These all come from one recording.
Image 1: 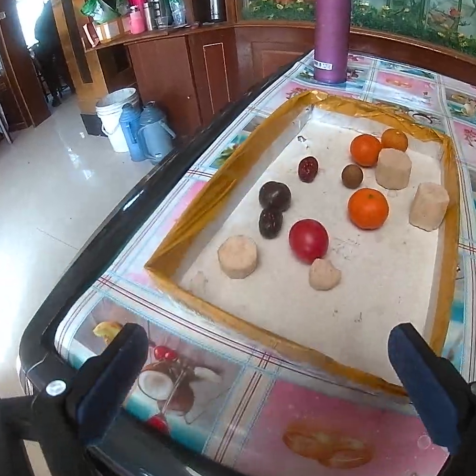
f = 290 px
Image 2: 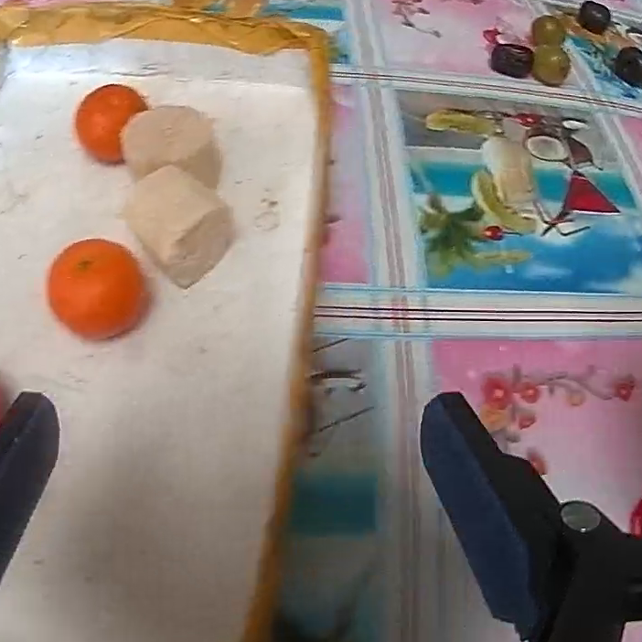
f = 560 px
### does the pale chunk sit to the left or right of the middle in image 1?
Right.

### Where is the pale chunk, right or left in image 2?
Left.

